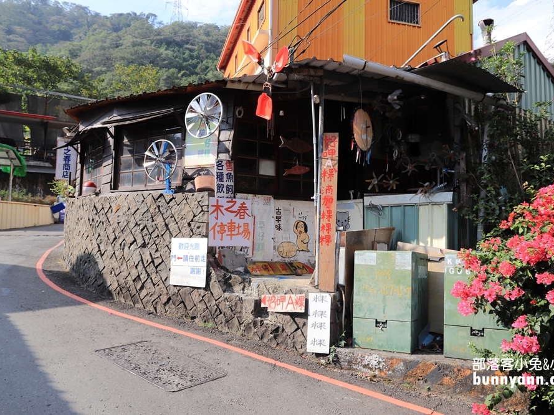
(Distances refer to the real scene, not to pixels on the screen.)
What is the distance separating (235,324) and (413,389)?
128 inches

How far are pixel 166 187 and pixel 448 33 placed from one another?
36.6 ft

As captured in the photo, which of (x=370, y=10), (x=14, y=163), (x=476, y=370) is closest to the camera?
(x=476, y=370)

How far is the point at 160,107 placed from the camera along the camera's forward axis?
999 centimetres

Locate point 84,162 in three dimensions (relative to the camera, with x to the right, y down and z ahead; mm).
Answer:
(-6526, -1520, 13954)

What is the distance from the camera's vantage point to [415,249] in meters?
7.99

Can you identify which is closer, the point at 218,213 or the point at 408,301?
the point at 408,301

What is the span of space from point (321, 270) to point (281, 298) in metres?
0.81

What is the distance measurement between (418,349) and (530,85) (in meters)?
7.27

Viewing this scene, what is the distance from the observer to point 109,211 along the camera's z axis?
1038cm

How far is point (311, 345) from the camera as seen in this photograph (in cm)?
634

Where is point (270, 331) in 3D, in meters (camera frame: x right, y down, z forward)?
(-0.10, 2.09, 6.88)

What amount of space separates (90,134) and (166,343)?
27.9 ft

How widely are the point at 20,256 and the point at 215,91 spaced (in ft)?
31.2

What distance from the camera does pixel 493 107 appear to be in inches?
322

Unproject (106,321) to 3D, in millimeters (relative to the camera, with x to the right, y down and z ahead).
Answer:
(-3248, 2182, 7828)

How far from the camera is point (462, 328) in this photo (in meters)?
5.40

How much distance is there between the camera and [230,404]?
481cm

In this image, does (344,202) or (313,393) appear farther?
(344,202)

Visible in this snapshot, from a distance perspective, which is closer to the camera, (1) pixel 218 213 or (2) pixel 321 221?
(2) pixel 321 221

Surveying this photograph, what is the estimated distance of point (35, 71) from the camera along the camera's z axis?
37.7 m

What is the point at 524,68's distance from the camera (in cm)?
936

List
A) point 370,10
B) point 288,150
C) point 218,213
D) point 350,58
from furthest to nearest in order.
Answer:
point 370,10
point 288,150
point 218,213
point 350,58
